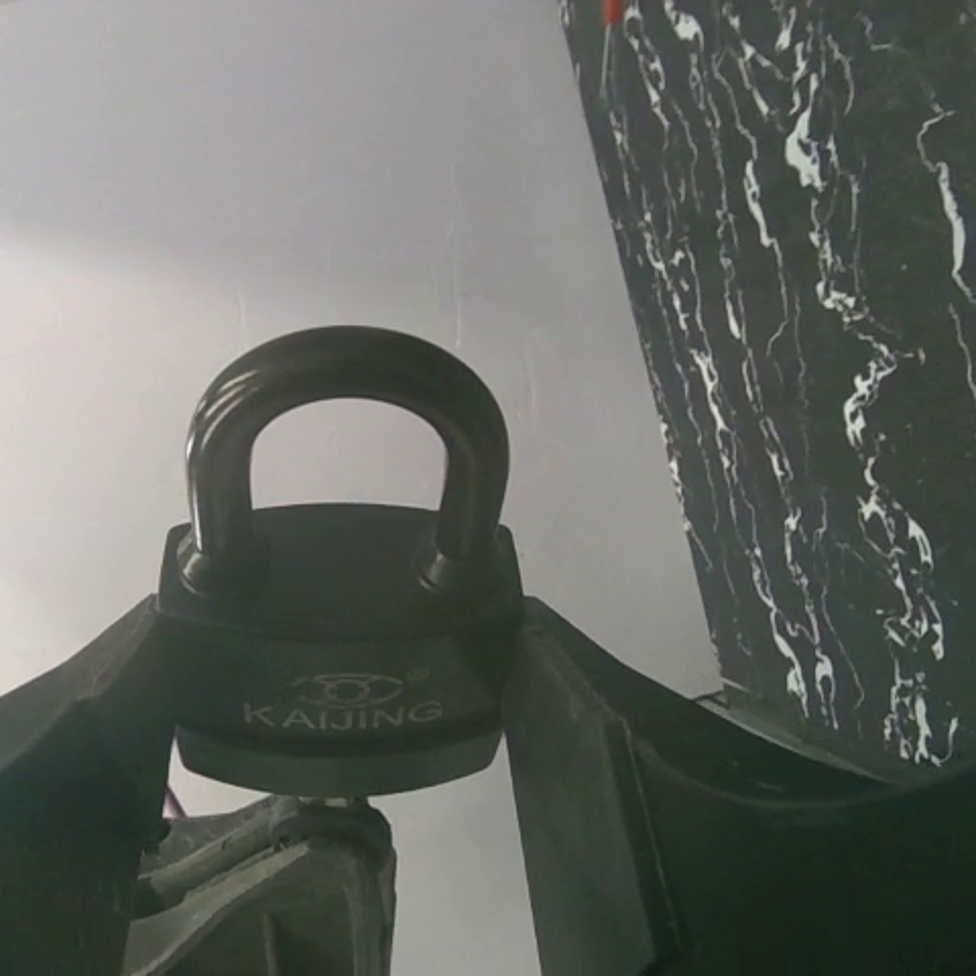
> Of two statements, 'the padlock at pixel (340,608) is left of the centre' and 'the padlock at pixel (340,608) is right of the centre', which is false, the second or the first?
The second.
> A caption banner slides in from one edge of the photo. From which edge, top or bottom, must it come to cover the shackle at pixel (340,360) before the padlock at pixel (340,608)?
Top.
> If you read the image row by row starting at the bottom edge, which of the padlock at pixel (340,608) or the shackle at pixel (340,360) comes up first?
The padlock.
